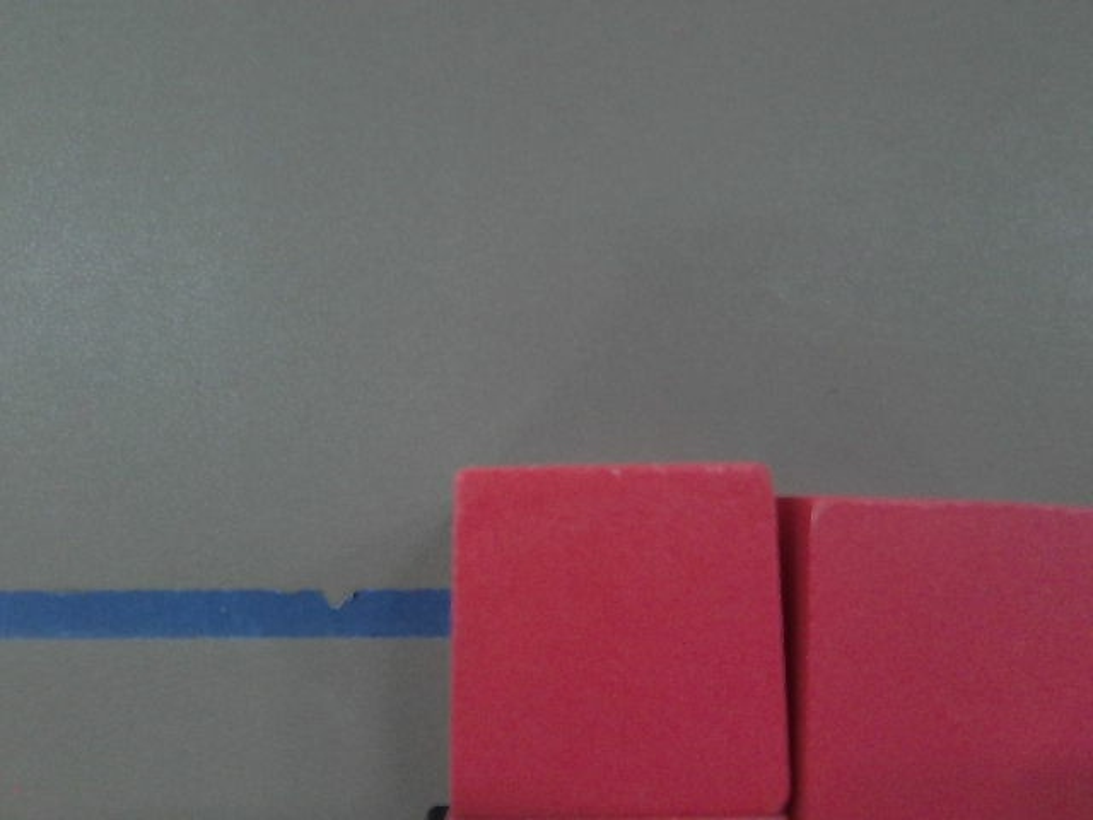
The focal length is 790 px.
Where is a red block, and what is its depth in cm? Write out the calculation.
Pixel: (620, 675)
Endpoints: (453, 644), (780, 639)
Apparent span = √((780 - 453)² + (644 - 639)²) = 327 px
Actual span ≈ 4.9 cm
Depth = focal length · actual span / apparent span = 790 · 4.9 / 327 = 11.8 cm
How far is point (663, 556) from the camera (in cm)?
12.0
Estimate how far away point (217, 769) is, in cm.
16.3
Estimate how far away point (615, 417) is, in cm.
17.2
